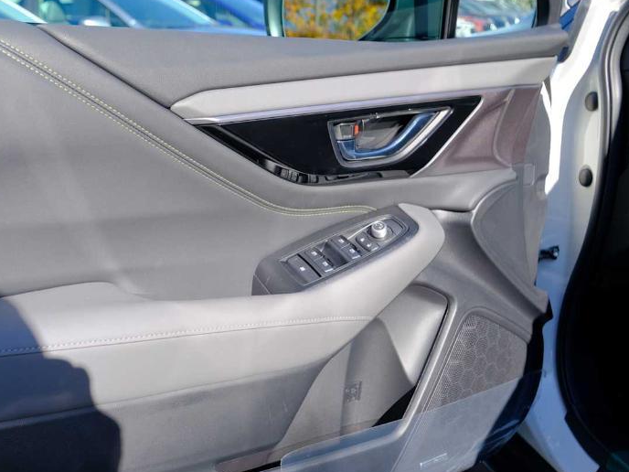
Question: hey which is further back, the plastic protective film or the gray leather door trim at (x=142, y=340)
Answer: The plastic protective film is deeper.

Question: Give the depth of the chrome door release lever relative to the camera.
Answer: Close to 1.21 metres.

Question: Give me the longest visible dimension of the chrome door release lever.
Answer: That's around 0.15 metres.

Question: distance from the gray leather door trim at (x=142, y=340) to the plastic protective film at (x=409, y=438)?
Answer: Somewhere around 0.40 metres.

